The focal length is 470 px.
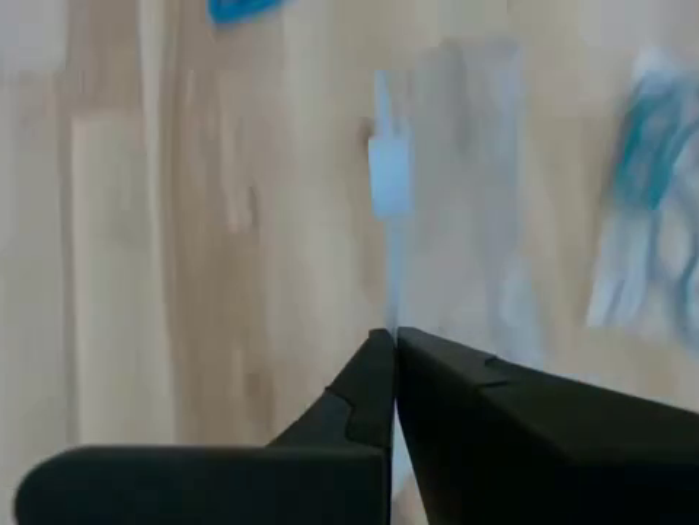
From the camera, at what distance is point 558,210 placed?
0.26 metres

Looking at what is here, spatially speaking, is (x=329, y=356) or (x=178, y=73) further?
(x=178, y=73)

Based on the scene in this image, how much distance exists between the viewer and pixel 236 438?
240 mm

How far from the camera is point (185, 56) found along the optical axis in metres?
0.28

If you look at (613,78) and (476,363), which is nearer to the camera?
(476,363)

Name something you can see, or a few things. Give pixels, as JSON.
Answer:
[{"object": "grey-teal rubber bands", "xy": [669, 161]}]

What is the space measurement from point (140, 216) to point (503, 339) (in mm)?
210

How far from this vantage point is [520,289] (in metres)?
0.25

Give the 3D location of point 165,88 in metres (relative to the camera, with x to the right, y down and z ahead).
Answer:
(-0.109, -0.103, 0.279)

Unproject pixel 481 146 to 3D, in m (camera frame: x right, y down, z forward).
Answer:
(0.075, -0.066, 0.270)

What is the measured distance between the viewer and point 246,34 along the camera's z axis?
0.935ft

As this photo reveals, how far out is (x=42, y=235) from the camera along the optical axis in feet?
0.86

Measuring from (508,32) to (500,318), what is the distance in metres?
0.17

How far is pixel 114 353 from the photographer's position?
24.9cm

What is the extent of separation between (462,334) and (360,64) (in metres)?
0.17

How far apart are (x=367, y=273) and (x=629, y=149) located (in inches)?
6.53

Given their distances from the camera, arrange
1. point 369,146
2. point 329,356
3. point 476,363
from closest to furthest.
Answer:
point 476,363 < point 329,356 < point 369,146

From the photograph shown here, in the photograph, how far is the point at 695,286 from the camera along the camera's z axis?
252 mm
